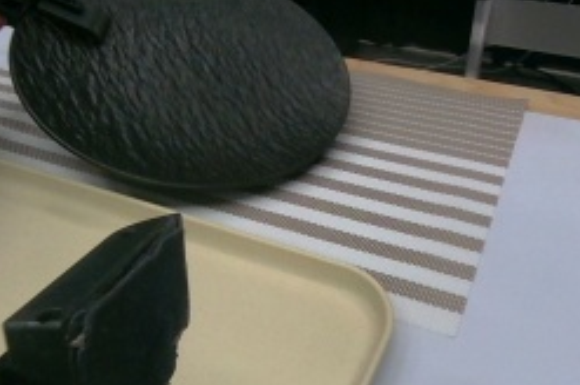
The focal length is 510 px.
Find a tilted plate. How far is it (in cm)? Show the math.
Position in the image: (181, 76)
Opposite edges: (12, 75), (348, 75)
Apparent size = 348 - 12 = 336 px
True size ~ 21.5 cm
Depth = focal length * true size / apparent size = 510 * 21.5 / 336 = 32.6 cm
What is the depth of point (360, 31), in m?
2.201
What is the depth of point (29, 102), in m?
0.299
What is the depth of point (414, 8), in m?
2.115
